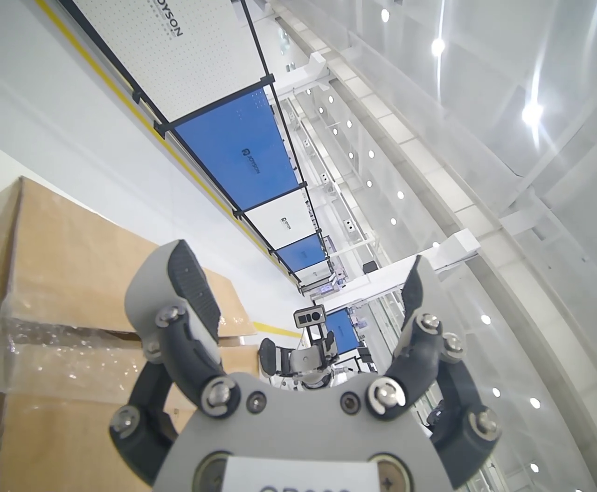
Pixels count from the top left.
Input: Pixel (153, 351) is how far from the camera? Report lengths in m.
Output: Around 0.074 meters
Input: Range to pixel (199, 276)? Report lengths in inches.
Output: Around 3.9 inches
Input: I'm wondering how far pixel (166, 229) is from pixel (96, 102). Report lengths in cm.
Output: Around 91.9 centimeters
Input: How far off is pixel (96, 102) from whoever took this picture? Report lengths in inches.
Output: Around 52.6 inches
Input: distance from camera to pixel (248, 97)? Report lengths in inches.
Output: Around 80.2 inches
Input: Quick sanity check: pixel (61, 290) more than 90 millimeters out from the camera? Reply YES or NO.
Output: YES
